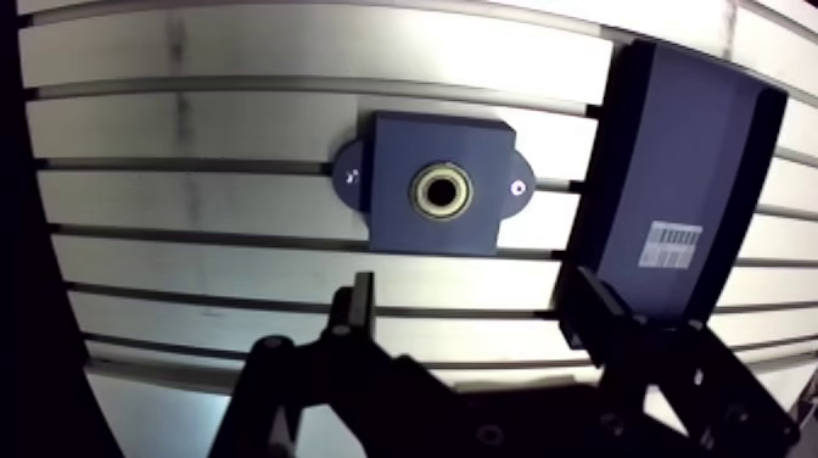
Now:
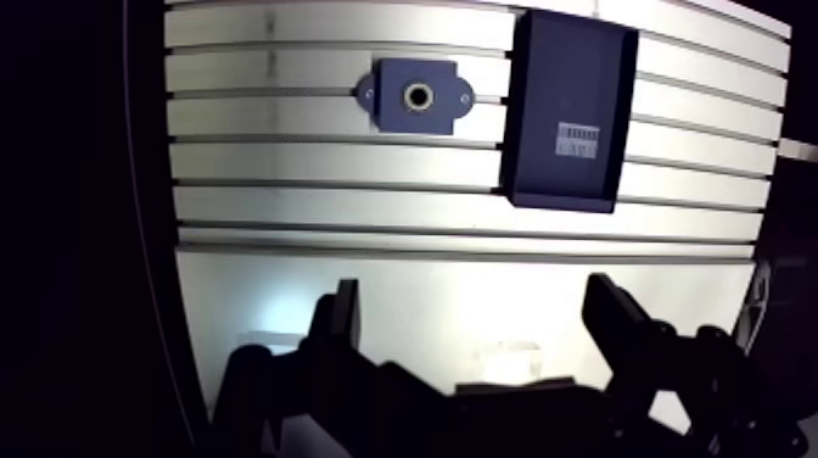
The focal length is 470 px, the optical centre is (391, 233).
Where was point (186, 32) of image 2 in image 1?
[49, 62]
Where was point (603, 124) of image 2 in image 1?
[707, 222]
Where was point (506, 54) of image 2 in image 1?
[590, 109]
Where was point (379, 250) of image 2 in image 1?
hidden
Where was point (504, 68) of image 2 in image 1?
[585, 134]
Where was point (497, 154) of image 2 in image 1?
[554, 265]
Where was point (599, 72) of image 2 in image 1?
[719, 146]
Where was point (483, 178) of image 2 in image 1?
[527, 298]
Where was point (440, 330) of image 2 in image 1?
out of view
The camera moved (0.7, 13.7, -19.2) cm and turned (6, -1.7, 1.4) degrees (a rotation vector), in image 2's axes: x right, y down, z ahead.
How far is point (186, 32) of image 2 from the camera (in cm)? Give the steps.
Same point in image 1: (49, 62)
Lens distortion: too large to triangulate
Depth ~ 43.3 cm
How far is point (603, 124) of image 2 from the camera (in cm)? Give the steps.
Same point in image 1: (707, 222)
Lens distortion: too large to triangulate
Depth ~ 47.2 cm
